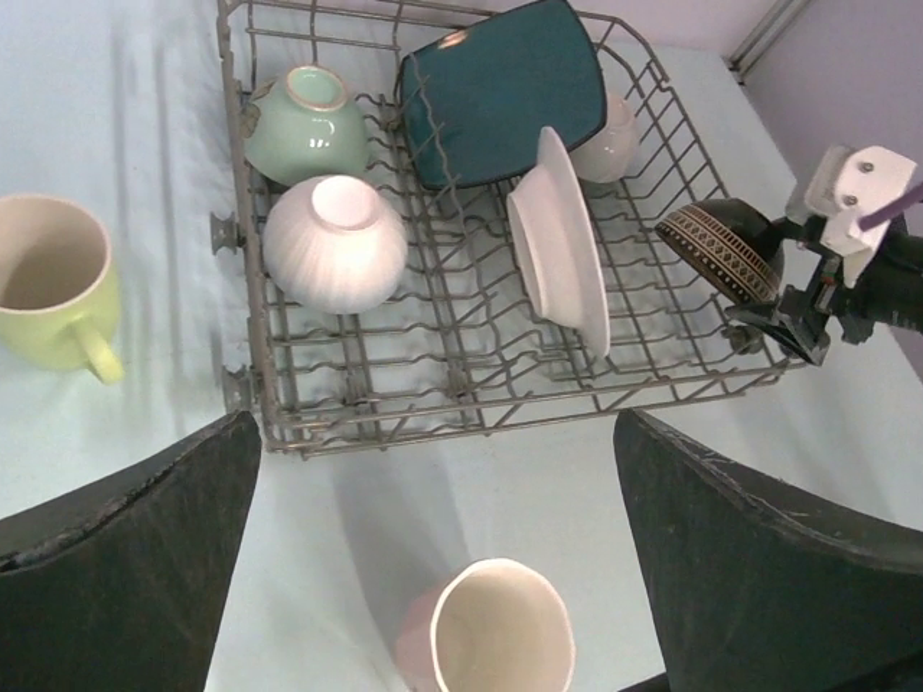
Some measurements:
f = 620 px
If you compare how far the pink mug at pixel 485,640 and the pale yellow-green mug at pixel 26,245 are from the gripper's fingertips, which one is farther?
The pale yellow-green mug
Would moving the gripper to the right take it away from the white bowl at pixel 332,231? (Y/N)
Y
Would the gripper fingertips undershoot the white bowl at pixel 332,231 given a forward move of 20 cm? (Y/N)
Y
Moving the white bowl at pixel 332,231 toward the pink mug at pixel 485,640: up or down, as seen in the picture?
Down
